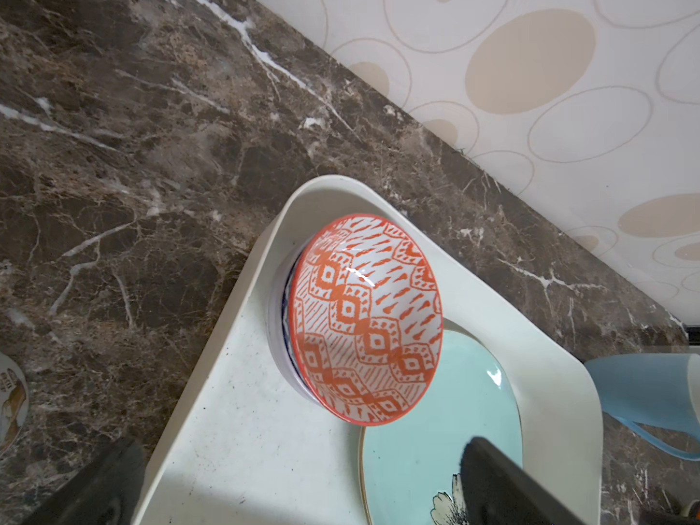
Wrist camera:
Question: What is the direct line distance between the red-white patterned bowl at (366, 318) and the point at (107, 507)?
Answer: 7.4 in

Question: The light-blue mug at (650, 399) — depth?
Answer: 17.0 in

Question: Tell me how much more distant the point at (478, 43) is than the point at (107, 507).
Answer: 10.6 in

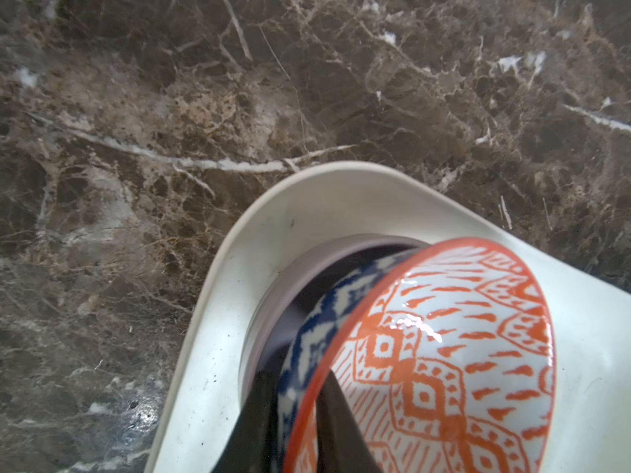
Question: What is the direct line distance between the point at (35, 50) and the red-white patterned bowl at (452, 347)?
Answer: 9.9 in

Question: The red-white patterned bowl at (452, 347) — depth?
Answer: 5.9 in

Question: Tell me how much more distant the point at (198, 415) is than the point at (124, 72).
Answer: 1.0 in

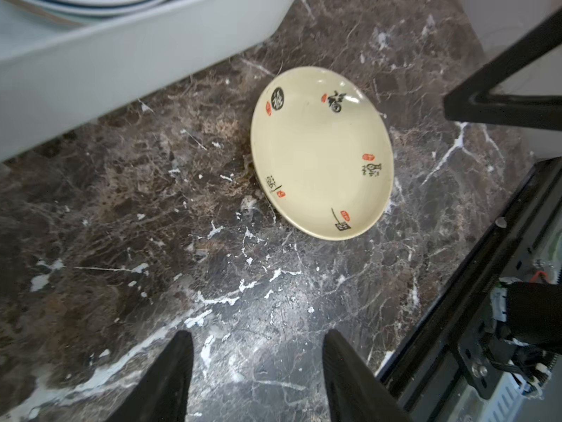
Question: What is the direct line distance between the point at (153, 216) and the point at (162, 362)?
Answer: 4.5 in

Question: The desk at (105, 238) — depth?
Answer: 5.9 in

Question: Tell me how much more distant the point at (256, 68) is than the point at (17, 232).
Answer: 3.6 in

